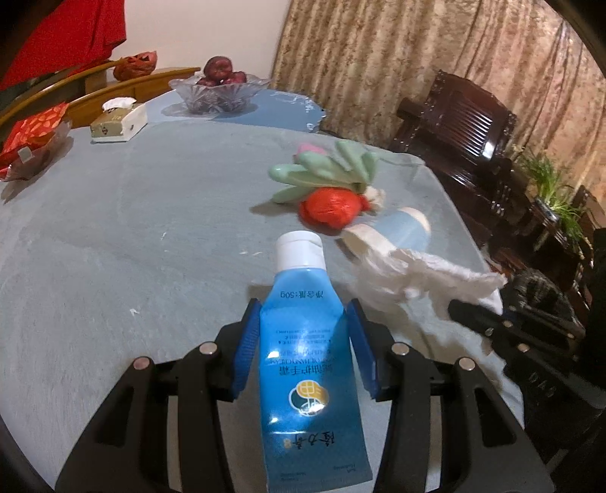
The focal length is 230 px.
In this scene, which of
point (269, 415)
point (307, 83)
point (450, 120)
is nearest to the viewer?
point (269, 415)

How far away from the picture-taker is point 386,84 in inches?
60.70

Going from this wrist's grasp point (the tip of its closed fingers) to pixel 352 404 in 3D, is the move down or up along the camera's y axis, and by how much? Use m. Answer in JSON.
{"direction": "down", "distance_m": 0.036}

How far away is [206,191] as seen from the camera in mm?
250

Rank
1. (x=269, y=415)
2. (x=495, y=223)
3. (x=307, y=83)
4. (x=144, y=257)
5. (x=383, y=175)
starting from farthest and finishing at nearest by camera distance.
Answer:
(x=307, y=83), (x=495, y=223), (x=383, y=175), (x=144, y=257), (x=269, y=415)

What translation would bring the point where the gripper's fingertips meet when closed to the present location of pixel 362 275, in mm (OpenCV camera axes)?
(38, -18, 18)

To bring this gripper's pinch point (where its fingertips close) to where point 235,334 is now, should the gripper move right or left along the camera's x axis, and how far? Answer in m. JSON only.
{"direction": "left", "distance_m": 0.028}

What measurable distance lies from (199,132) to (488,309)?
1.506ft

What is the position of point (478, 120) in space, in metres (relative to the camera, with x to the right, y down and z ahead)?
(1.265, -0.936, 1.151)

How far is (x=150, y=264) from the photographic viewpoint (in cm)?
16.9

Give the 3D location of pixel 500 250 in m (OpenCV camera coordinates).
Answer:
(1.305, 0.012, 1.145)

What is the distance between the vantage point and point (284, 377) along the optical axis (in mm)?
93

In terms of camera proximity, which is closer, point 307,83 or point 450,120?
point 450,120

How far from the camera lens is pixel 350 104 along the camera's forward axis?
1805 millimetres

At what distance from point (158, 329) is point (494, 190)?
4.853 feet

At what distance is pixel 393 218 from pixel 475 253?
0.140 metres

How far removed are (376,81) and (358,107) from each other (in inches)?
12.24

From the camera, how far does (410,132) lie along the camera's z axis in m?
1.074

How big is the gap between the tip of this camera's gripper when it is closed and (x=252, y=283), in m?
0.067

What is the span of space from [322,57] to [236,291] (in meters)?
2.304

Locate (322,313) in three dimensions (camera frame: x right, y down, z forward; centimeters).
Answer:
(0.8, 3.1, 10.9)

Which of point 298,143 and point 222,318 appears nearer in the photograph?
point 222,318

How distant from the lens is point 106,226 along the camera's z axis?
0.183m

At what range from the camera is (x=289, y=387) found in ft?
0.297

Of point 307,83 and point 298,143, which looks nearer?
point 298,143

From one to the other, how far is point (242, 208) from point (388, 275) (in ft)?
0.551

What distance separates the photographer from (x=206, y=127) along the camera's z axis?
1.186 ft
